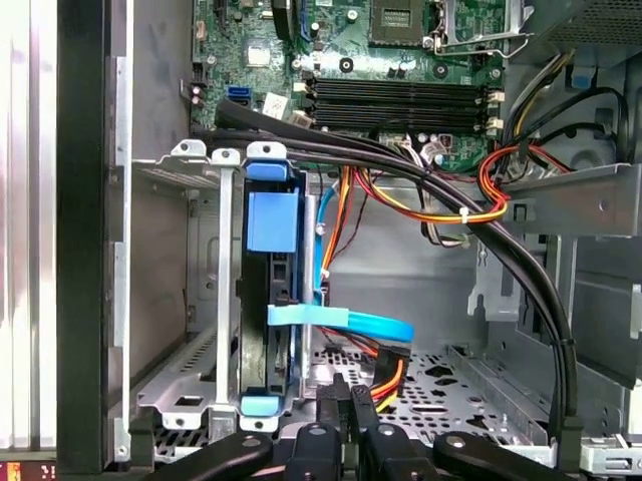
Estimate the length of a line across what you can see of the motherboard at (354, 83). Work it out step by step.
Actual size ≈ 23.9 cm
Edges: (193, 80), (501, 87)
Size in the image = √((501 − 193)² + (87 − 80)²) = 308 px
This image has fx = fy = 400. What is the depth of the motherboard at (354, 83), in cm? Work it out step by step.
Depth = focal length × actual size ÷ size in the image = 400 × 23.9 ÷ 308 = 31.0 cm
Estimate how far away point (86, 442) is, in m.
0.162
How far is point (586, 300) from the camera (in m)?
0.217
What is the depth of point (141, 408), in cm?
17.7
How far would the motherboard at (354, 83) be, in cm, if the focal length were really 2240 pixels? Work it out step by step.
Depth = focal length × actual size ÷ size in the image = 2240 × 23.9 ÷ 308 = 173.8 cm
